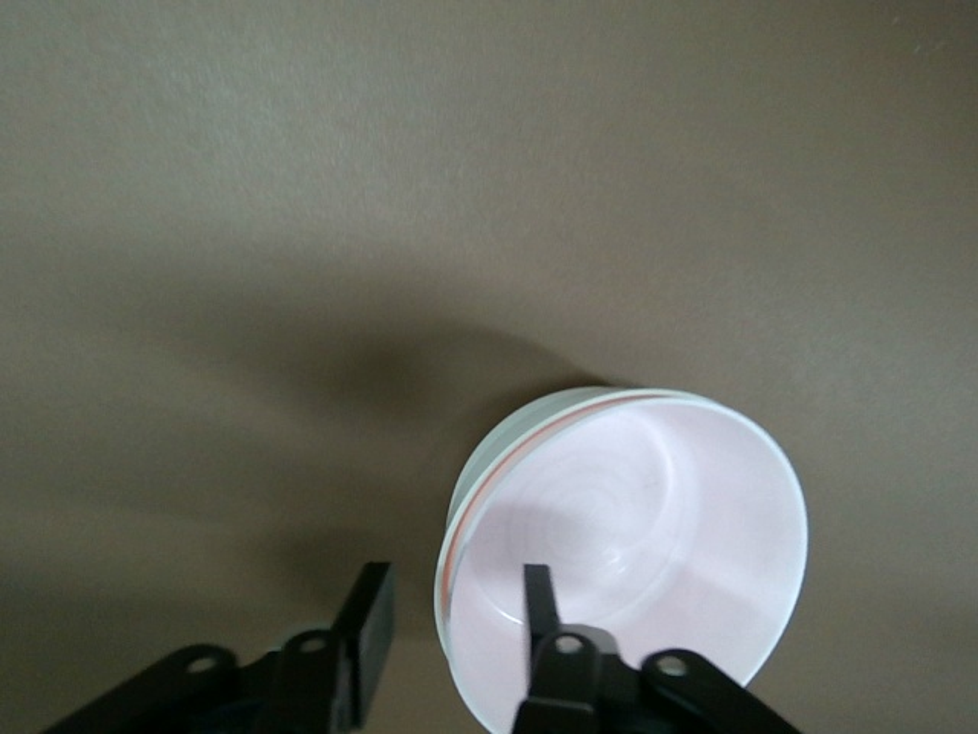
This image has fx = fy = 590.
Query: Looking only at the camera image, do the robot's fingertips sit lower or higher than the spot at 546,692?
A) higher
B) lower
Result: A
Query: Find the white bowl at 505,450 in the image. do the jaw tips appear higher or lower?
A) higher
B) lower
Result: B
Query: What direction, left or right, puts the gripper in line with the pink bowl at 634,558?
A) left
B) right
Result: B
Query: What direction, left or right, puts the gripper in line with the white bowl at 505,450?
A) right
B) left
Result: A
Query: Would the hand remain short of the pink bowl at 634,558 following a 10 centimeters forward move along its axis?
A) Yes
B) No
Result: B
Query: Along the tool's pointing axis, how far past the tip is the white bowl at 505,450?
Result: 0.5 inches
